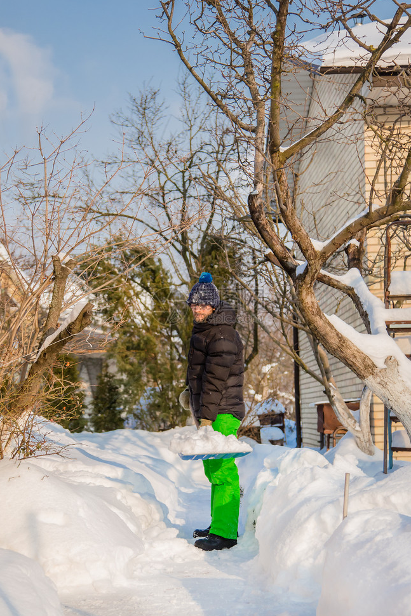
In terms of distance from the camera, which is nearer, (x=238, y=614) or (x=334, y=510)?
(x=238, y=614)

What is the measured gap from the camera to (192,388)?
15.3 feet

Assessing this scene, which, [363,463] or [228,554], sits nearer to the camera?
[228,554]

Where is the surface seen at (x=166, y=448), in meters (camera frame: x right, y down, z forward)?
(-0.65, 2.32, 9.22)

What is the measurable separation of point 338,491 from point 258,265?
6.00 metres

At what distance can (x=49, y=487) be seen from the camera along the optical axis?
3752mm

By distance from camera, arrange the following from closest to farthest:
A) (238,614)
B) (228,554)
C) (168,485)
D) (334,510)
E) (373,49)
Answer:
1. (238,614)
2. (334,510)
3. (228,554)
4. (373,49)
5. (168,485)

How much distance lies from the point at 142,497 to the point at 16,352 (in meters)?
2.03

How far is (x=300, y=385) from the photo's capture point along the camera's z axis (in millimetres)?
14793

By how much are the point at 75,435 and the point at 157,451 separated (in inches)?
51.6

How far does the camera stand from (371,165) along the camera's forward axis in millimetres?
9157

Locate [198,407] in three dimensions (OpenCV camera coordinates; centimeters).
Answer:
(-6, 83, 464)

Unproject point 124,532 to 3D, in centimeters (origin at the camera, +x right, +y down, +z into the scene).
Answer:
(-59, 163, 404)

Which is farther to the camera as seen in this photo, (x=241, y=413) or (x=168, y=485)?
(x=168, y=485)

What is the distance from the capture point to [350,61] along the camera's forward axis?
29.5ft

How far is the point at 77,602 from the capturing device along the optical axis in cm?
299

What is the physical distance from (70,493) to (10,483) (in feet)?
1.36

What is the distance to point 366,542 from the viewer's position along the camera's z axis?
79.0 inches

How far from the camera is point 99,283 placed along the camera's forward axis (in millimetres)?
11780

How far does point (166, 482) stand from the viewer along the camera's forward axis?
22.0 ft

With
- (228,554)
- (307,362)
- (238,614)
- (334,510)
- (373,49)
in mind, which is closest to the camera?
(238,614)

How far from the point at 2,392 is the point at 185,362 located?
8.49 m

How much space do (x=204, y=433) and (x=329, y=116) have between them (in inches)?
121
